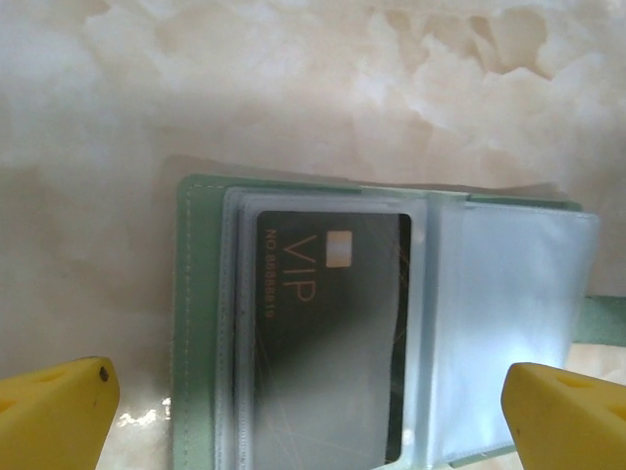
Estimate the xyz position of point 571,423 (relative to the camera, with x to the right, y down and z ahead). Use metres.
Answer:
(0.048, 0.035, 0.072)

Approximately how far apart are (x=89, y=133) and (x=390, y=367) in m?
0.114

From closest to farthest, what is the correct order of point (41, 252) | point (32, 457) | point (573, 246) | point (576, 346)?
point (32, 457)
point (41, 252)
point (573, 246)
point (576, 346)

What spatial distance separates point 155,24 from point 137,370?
3.83 inches

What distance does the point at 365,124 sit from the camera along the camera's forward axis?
0.432 feet

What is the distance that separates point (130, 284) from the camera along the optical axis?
108 millimetres

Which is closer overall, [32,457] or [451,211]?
[32,457]

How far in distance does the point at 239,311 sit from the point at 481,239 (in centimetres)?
8.8

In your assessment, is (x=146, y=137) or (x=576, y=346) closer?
(x=146, y=137)

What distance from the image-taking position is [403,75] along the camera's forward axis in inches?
5.36

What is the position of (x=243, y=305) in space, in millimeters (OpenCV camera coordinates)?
(-19, 19, 107)

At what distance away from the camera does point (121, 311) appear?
0.107 m

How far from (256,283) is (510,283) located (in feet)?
0.313

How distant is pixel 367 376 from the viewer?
4.92 inches

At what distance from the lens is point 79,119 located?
10.1cm

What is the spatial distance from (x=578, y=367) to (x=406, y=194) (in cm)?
12.3

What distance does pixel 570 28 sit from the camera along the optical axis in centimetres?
16.4

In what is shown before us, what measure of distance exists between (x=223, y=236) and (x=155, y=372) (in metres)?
0.045

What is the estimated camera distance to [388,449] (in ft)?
0.432

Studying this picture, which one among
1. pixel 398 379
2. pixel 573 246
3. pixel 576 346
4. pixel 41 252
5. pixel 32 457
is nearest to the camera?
pixel 32 457

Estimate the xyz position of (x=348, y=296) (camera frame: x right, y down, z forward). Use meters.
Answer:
(0.011, 0.019, 0.120)

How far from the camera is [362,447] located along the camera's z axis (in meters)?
0.127

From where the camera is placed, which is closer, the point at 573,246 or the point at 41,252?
the point at 41,252
